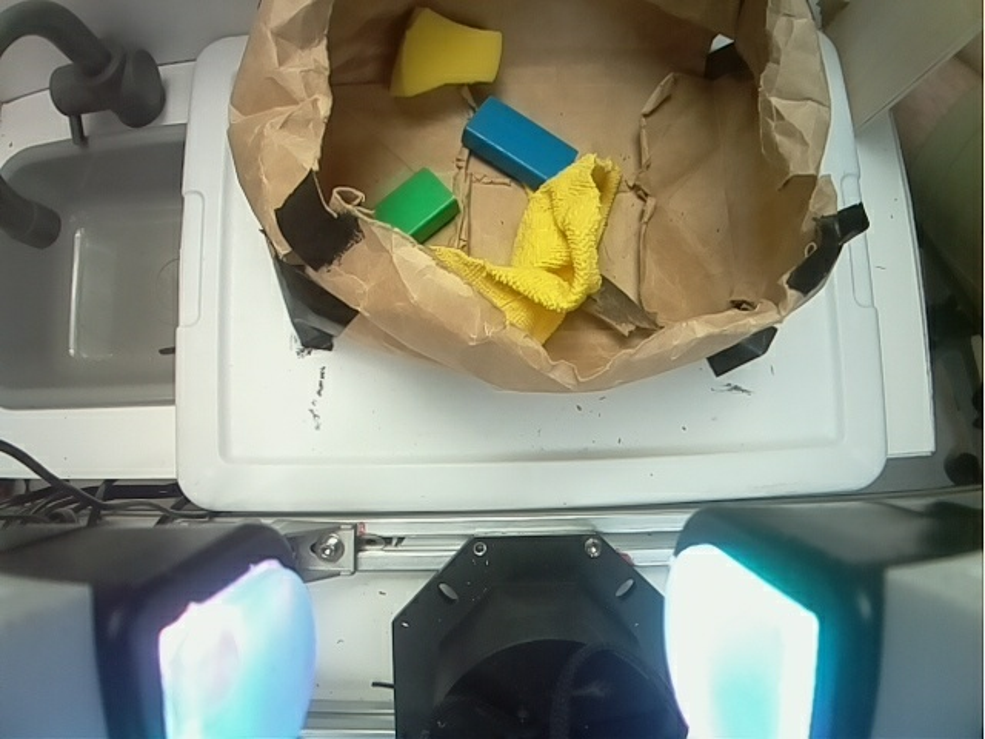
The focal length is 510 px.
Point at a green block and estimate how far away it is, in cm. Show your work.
Location: (422, 207)
Endpoints: (398, 186), (435, 232)
Apparent size = sqrt((435 - 398)^2 + (232 - 186)^2) = 59 px
Real size ≈ 3.3 cm
Distance from the camera = focal length * real size / apparent size = 510 * 3.3 / 59 = 28.5 cm
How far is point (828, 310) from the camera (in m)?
0.285
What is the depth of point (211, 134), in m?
0.304
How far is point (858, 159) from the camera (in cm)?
29.4
